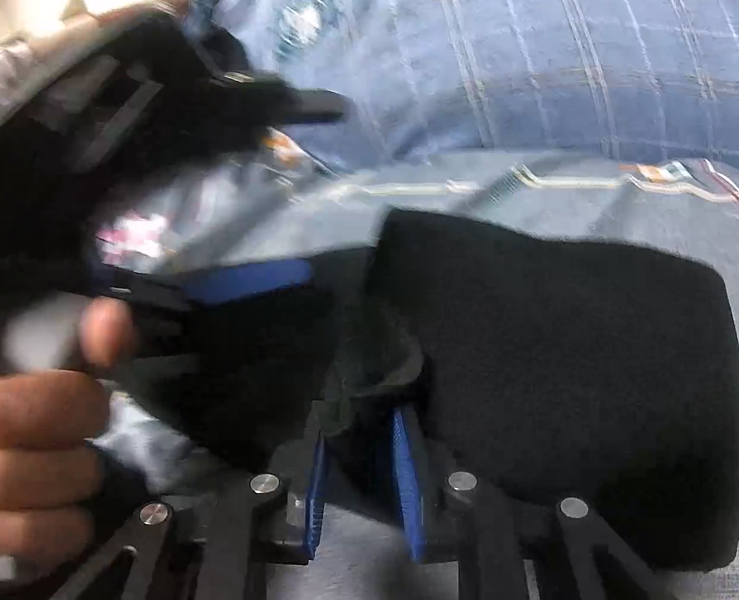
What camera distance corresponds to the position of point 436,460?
88 mm

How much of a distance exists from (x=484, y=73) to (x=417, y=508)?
50.2 centimetres

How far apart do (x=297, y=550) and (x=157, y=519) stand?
0.03m

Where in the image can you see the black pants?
[560, 373]

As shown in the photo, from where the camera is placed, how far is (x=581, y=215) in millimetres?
233

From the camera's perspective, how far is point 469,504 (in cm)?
7.0

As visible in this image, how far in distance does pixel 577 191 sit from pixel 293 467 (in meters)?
0.30

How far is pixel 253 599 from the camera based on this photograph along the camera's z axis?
0.05m

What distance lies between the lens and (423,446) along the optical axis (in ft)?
0.30

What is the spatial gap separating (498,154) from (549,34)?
19.3 centimetres

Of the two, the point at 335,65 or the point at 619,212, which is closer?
the point at 619,212

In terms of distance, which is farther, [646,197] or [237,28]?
[237,28]

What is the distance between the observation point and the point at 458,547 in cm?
6.4

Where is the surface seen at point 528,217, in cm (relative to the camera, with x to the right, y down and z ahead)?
(11.6, -6.0, 24.6)

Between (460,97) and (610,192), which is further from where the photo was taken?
(460,97)

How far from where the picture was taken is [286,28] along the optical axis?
0.50 meters

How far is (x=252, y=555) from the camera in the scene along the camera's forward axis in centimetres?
5.5

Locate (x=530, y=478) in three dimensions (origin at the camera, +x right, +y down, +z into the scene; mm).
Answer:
(58, 63, 111)
